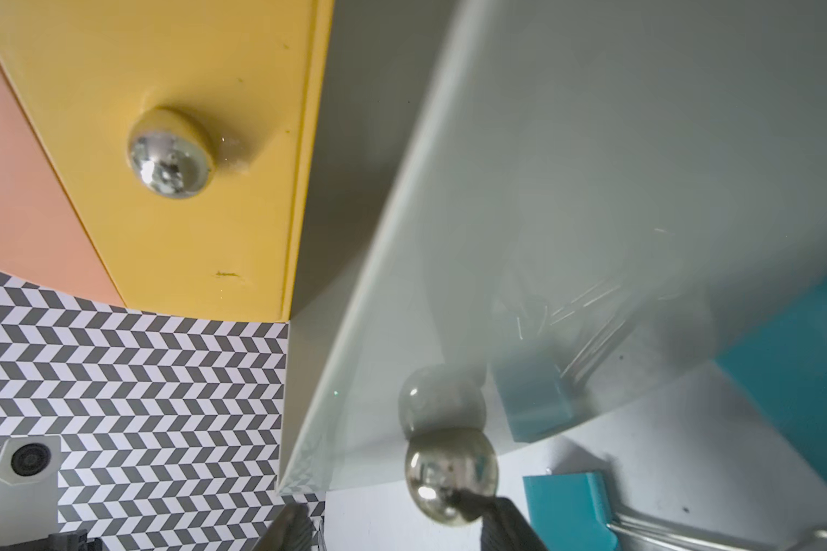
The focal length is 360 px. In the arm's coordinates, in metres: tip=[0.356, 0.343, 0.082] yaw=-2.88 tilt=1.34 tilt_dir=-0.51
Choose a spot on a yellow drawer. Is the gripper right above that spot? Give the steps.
Yellow drawer: pixel (114, 41)
Going straight down, the gripper lands at: (559, 499)
Gap right in the picture ≈ 0.028 m, after correcting for the viewing angle (in raw pixels, the point is left of the landing spot)
Gap up in the picture ≈ 0.091 m
Picture right, in the arm's axes = (cos(yaw), sin(yaw)) = (cos(-2.88), sin(-2.88)) = (-0.966, -0.259)
Picture up, in the arm's axes = (-sin(yaw), cos(yaw)) = (0.259, -0.966)
Move = gap right × picture right + gap up × picture up = 0.028 × (-0.966, -0.259) + 0.091 × (0.259, -0.966) = (-0.003, -0.095) m
Target = tip + move = (0.356, 0.343) + (-0.003, -0.095) = (0.353, 0.248) m
Length of the move = √((-0.003)² + (-0.095)²) = 0.095 m
Lined up (within 0.02 m)? 0.095 ≥ 0.02, so no
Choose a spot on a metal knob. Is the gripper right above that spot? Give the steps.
Metal knob: pixel (169, 145)
Going straight down, the gripper lands at: (559, 499)
Gap right in the picture ≈ 0.015 m, after correcting for the viewing angle (in raw pixels, the point is left of the landing spot)
Gap up in the picture ≈ 0.079 m
Picture right, in the arm's axes = (cos(yaw), sin(yaw)) = (cos(-2.88), sin(-2.88)) = (-0.966, -0.259)
Picture up, in the arm's axes = (-sin(yaw), cos(yaw)) = (0.259, -0.966)
Move = gap right × picture right + gap up × picture up = 0.015 × (-0.966, -0.259) + 0.079 × (0.259, -0.966) = (0.006, -0.080) m
Target = tip + move = (0.356, 0.343) + (0.006, -0.080) = (0.362, 0.263) m
Length of the move = √(0.006² + (-0.080)²) = 0.080 m
Lined up (within 0.02 m)? 0.080 ≥ 0.02, so no
